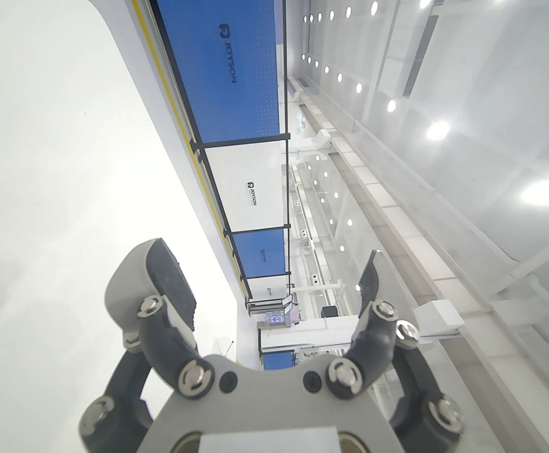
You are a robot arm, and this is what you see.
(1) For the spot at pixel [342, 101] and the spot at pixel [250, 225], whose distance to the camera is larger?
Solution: the spot at pixel [342, 101]
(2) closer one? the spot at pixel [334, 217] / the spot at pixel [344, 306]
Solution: the spot at pixel [344, 306]
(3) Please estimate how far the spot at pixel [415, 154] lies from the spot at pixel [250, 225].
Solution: approximately 2.70 meters
